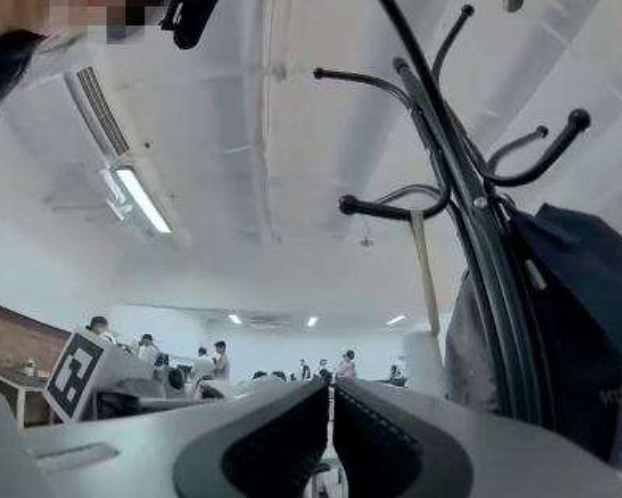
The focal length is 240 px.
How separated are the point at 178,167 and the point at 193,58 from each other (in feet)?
4.554

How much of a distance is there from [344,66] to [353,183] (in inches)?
61.47

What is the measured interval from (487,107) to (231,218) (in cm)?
377.8

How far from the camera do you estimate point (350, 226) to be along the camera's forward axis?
406.9 cm

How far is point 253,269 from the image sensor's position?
13.258 ft

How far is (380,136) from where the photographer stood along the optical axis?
257.4cm

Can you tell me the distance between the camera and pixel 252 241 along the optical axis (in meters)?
4.234

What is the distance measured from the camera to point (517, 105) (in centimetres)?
203.2

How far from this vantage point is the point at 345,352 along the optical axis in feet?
14.259

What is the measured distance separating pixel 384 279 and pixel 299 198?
2014 millimetres

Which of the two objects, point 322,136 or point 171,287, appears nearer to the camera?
point 322,136

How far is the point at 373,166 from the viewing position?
2977 mm

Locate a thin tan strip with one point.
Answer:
[422,260]

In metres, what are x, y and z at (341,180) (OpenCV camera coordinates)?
(0.399, -0.928, 3.190)

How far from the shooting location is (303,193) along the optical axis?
11.056 feet

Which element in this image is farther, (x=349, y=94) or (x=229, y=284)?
(x=229, y=284)

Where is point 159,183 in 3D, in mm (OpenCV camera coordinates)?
(-2029, -887, 2965)

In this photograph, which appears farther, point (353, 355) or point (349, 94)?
point (353, 355)

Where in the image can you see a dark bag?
[590,325]

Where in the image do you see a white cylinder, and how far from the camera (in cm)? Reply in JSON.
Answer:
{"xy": [422, 350], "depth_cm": 17.2}
